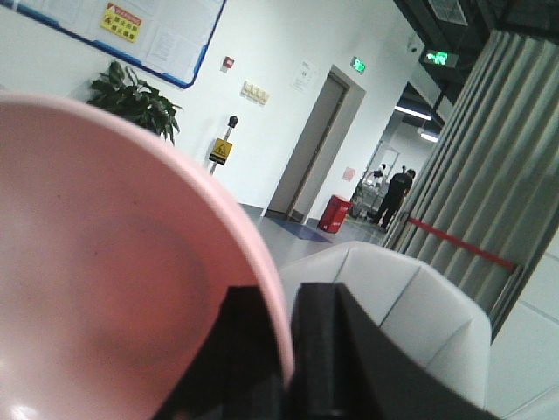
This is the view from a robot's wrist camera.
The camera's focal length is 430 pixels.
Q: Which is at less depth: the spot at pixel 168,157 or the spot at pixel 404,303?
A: The spot at pixel 168,157.
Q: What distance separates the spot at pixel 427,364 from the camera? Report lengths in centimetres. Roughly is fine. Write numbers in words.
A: Eighty-five centimetres.
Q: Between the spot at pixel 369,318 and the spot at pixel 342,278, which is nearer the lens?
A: The spot at pixel 369,318.
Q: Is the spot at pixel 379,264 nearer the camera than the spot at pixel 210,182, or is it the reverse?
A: The spot at pixel 210,182.
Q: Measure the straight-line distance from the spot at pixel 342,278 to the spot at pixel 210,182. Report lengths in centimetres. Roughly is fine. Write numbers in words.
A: Ninety-two centimetres.
